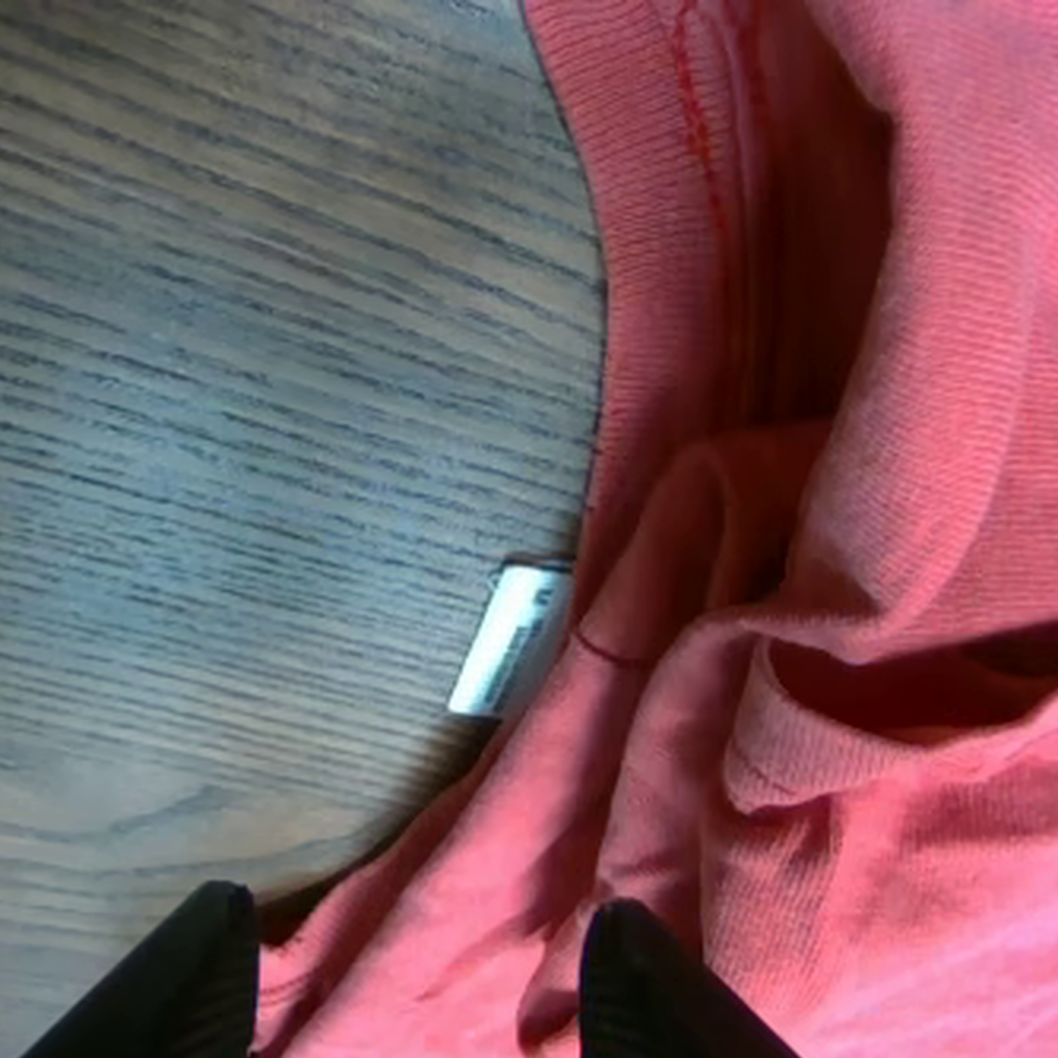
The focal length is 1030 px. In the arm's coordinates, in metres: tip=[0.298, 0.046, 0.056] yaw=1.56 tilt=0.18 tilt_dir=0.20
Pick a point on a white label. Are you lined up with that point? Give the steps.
White label: at (521, 631)
Going straight down, the gripper lands at: (406, 533)
Offset right in the picture: about 0.017 m
Offset up in the picture: about -0.019 m
Picture right, in the arm's axes = (cos(yaw), sin(yaw)) = (cos(1.56), sin(1.56)) = (0.011, 1.000)
Picture up, in the arm's axes = (-sin(yaw), cos(yaw)) = (-1.000, 0.011)
Move = offset right * picture right + offset up * picture up = 0.017 * (0.011, 1.000) + (-0.019) * (-1.000, 0.011) = (0.019, 0.017) m
Target = tip + move = (0.298, 0.046) + (0.019, 0.017) = (0.317, 0.063) m
Length of the move = sqrt(0.019^2 + 0.017^2) = 0.025 m
Lined up (within 0.02 m)? 0.025 >= 0.02, so no
